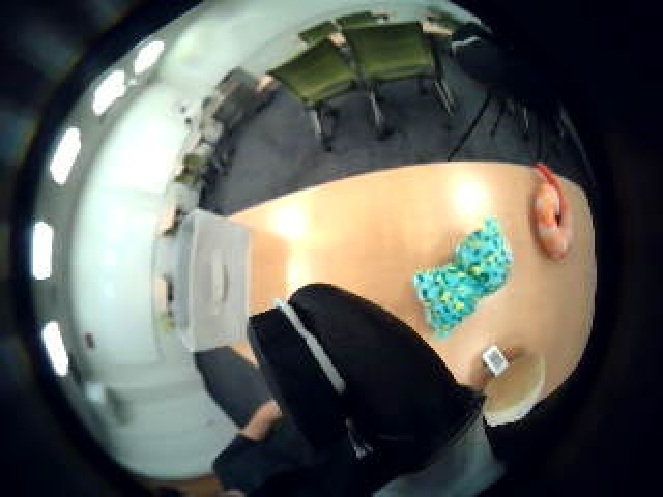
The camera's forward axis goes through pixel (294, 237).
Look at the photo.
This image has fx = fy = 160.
Question: How far from the camera would you say pixel (367, 286) is in feet?
Answer: 0.8 ft.

Question: depth from camera for pixel (293, 135)
Use feet.
Answer: 5.3 ft.

Question: Quick one: how much further out is pixel (280, 156) than pixel (338, 129) in feet?
Answer: 1.3 ft.

Question: is pixel (270, 218) nearer to camera compared to pixel (353, 117)
(yes/no)
Answer: Yes.

Question: How far is pixel (152, 239) from me, looking through this camera in feet?
Answer: 6.7 ft.

Question: Find the real distance, not the image one, between pixel (293, 135) and pixel (367, 286). Use feet.
Answer: 6.1 ft.

